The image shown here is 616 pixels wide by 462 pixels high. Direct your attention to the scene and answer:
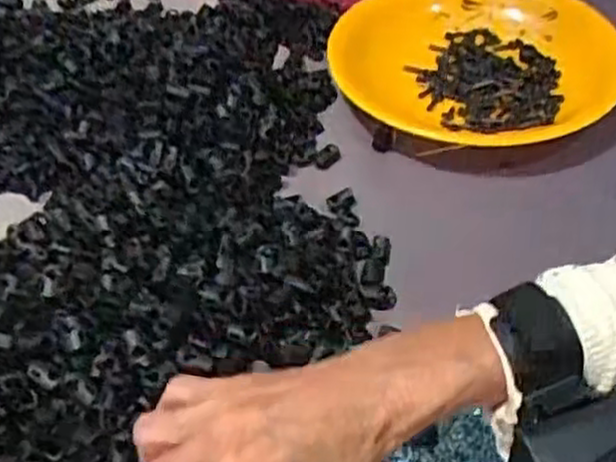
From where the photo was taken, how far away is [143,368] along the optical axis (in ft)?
1.429

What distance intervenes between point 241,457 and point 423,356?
92 mm

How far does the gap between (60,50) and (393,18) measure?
282 millimetres

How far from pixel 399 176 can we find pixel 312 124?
3.44 inches

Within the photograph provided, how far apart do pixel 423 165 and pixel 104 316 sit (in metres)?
0.272

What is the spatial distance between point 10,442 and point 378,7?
1.569ft

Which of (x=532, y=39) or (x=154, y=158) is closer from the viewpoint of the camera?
(x=154, y=158)

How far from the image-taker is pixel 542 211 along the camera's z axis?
1.982ft

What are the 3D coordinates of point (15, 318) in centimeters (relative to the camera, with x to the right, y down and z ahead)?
(-16.2, 5.0, 45.4)

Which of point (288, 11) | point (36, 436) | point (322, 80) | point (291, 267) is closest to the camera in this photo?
point (36, 436)

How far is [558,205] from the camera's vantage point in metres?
0.608

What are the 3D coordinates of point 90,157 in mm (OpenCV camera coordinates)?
(-158, -53, 599)

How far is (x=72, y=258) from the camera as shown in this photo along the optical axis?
0.498 metres

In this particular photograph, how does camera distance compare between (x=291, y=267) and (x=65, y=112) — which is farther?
(x=65, y=112)

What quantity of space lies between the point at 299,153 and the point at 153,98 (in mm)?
114

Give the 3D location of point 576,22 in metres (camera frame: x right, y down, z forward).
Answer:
(0.239, -0.186, 0.673)

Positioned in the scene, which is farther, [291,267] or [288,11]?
[288,11]

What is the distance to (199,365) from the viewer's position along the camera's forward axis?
438mm

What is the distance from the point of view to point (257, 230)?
0.514m

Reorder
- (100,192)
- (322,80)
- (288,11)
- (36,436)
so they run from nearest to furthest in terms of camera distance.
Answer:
(36,436) → (100,192) → (322,80) → (288,11)

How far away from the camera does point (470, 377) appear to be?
1.111 feet

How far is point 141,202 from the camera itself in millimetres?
546

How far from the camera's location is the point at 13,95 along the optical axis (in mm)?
653
